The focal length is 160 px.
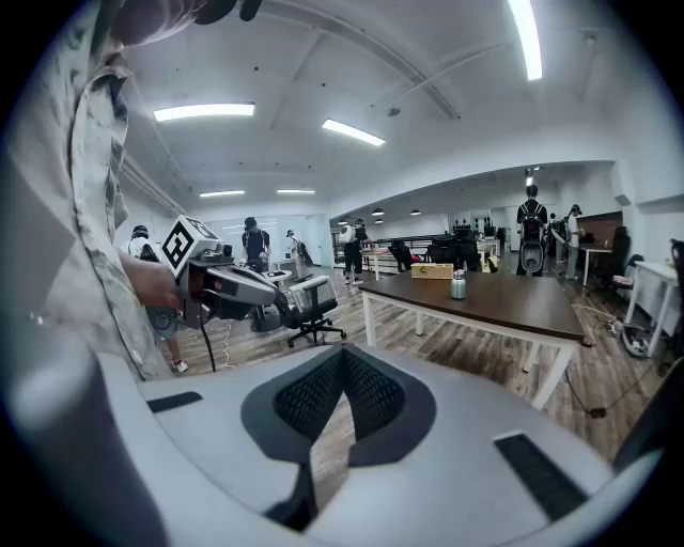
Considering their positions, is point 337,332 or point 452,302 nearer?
point 452,302

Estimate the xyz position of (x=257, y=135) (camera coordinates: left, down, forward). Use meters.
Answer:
(1.960, -3.011, 2.690)

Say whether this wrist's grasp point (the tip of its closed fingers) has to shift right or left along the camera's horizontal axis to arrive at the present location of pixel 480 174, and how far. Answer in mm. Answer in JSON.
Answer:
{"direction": "right", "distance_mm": 2542}

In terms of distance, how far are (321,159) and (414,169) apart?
2.781 meters

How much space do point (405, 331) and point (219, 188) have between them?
20.617 feet

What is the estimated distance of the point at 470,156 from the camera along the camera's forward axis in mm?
2189

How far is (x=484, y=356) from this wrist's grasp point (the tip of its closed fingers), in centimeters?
175.5

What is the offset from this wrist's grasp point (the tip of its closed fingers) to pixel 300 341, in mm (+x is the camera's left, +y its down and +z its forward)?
(524, 795, 1696)

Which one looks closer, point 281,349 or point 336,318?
point 281,349

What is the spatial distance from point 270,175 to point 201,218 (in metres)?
2.621

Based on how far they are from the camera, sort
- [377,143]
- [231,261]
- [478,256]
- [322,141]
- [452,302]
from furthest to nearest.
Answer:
[322,141], [377,143], [478,256], [452,302], [231,261]

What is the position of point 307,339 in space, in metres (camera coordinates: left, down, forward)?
(0.459, 0.830, 1.835)

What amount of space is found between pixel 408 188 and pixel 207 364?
4809 mm

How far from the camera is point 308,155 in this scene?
3993 millimetres

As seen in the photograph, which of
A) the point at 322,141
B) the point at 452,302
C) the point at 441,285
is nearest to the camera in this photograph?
the point at 452,302

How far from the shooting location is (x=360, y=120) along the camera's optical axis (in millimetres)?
2570

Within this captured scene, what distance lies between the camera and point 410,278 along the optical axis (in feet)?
3.972

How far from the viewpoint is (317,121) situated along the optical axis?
8.629 ft

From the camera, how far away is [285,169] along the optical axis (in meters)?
4.491

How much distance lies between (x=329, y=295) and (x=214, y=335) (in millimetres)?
1922

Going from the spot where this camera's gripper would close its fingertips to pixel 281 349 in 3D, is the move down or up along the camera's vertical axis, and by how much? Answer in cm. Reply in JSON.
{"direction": "down", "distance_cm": 85.0}

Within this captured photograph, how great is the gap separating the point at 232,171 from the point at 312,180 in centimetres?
267.0

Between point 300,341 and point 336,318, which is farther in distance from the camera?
point 336,318

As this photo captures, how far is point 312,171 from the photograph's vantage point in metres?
4.986

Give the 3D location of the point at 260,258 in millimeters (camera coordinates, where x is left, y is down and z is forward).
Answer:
(1426, -211, 2520)

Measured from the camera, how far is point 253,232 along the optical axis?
2.392 metres

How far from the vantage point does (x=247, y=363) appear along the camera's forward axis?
4.588 ft
